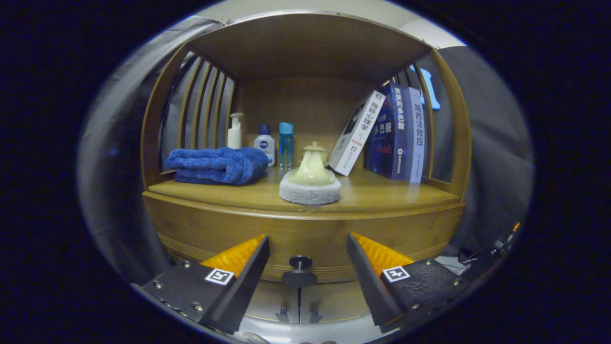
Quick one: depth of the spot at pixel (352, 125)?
371 millimeters
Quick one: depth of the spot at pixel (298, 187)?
171 millimeters
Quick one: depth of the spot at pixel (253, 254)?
102 millimeters
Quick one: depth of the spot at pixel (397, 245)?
165 millimeters
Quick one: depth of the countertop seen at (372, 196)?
205 millimeters
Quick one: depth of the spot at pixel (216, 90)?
335 millimeters
